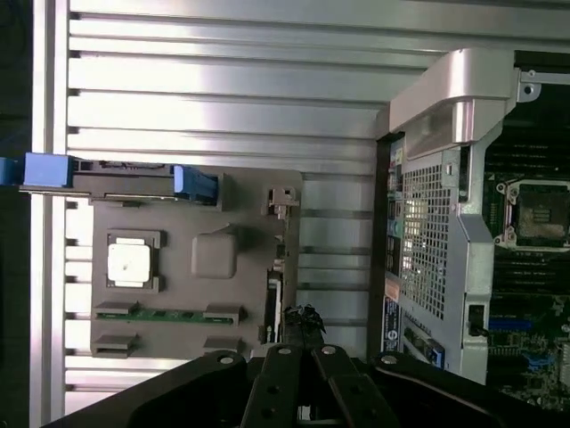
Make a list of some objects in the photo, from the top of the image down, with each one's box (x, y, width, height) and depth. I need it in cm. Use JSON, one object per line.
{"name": "computer motherboard", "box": [483, 86, 87, 325], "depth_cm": 36.6}
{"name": "green RAM module", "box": [97, 309, 135, 16], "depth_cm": 35.5}

